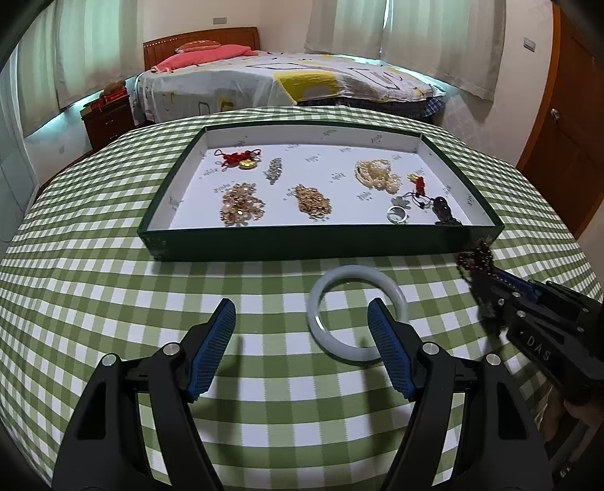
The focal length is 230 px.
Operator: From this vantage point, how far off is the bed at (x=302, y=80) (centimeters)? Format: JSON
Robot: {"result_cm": 50.0}
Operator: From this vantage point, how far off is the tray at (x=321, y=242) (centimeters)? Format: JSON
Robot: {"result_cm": 16.2}
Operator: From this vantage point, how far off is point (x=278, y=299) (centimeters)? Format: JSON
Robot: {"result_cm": 15.3}
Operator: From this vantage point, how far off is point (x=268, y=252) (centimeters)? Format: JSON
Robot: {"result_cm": 16.5}
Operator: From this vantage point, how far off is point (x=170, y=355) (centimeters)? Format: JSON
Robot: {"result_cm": 6.6}
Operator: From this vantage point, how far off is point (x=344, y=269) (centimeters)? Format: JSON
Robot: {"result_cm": 16.2}
